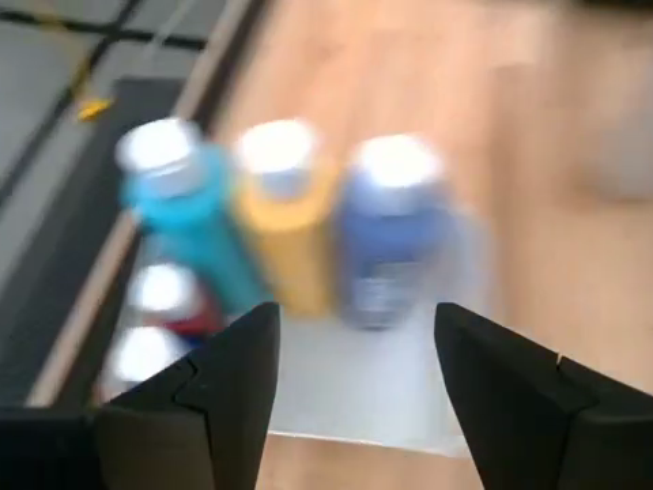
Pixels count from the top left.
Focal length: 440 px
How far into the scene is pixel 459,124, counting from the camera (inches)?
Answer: Approximately 15.3 inches.
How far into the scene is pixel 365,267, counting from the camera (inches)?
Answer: Approximately 8.6 inches.
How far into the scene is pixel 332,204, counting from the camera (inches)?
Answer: Approximately 7.7 inches.
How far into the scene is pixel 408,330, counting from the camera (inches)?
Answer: Approximately 12.0 inches.
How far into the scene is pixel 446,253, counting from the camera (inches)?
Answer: Approximately 13.2 inches.
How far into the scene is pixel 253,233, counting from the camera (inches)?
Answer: Approximately 8.0 inches.
